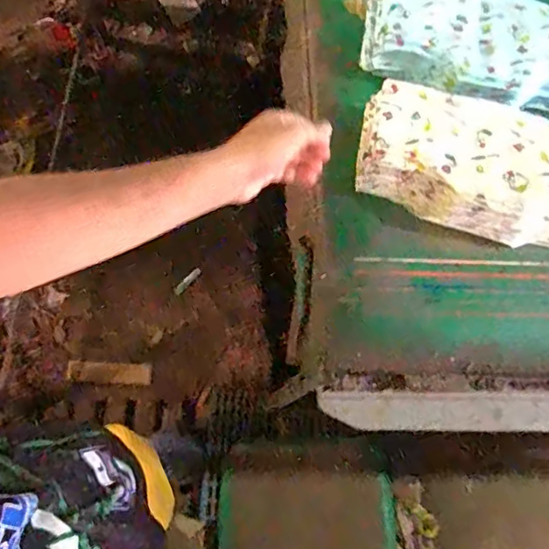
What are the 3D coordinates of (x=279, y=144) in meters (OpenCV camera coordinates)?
(0.005, -0.128, 0.520)

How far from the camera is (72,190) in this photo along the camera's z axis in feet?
1.465

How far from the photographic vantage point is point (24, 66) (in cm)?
166.6

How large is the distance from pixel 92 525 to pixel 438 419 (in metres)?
0.360

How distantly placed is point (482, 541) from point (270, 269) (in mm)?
835

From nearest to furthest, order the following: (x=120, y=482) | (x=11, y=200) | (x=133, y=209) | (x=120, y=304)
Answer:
(x=11, y=200)
(x=133, y=209)
(x=120, y=482)
(x=120, y=304)

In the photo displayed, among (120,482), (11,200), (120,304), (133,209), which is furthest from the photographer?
(120,304)

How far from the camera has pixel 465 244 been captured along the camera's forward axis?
25.91 inches

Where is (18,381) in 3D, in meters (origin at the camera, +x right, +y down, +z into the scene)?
(-0.651, 0.269, 1.382)

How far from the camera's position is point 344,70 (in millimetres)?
728

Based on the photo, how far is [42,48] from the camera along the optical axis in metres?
1.673

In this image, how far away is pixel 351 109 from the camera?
0.709m

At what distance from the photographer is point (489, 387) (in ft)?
2.023

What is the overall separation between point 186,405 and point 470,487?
2.386 feet

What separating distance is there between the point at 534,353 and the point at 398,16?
437mm

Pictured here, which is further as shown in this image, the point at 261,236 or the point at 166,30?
the point at 166,30

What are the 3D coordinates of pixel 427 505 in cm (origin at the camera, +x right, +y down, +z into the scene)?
(36.6, 55.2, 137.2)

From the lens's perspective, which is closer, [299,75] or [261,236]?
[299,75]

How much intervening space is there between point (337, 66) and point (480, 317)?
14.99 inches

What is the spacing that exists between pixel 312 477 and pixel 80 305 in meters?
0.762

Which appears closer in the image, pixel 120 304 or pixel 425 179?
pixel 425 179

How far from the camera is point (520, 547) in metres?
1.379

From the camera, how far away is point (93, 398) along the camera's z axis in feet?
4.623
